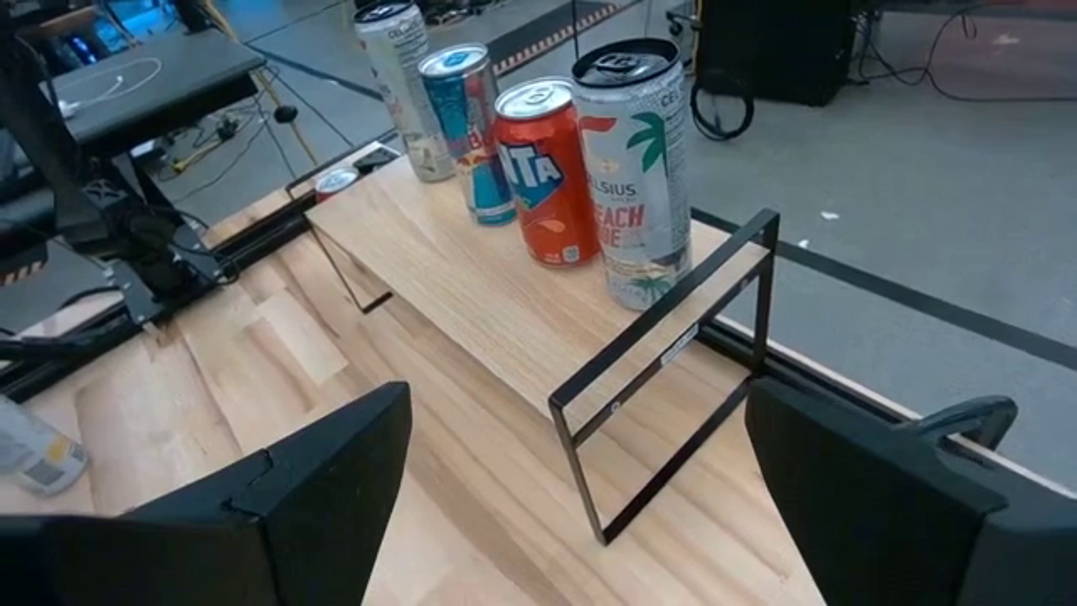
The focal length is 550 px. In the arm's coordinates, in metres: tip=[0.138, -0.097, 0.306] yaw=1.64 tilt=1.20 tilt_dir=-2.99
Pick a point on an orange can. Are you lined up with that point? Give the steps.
Orange can: pixel (535, 133)
Spot straight below the gripper: below the picture
Offset right in the picture ≈ -0.021 m
Offset up in the picture ≈ 0.247 m
Picture right, in the arm's axes = (cos(yaw), sin(yaw)) = (cos(1.64), sin(1.64)) = (-0.069, 0.998)
Picture up, in the arm's axes = (-sin(yaw), cos(yaw)) = (-0.998, -0.069)
Move = offset right * picture right + offset up * picture up = -0.021 * (-0.069, 0.998) + 0.247 * (-0.998, -0.069) = (-0.245, -0.038) m
Goal = tip + move = (0.138, -0.097) + (-0.245, -0.038) = (-0.107, -0.135) m
Length of the move = sqrt((-0.245)^2 + (-0.038)^2) = 0.248 m
Lined up (within 0.02 m)? 0.248 >= 0.02, so no
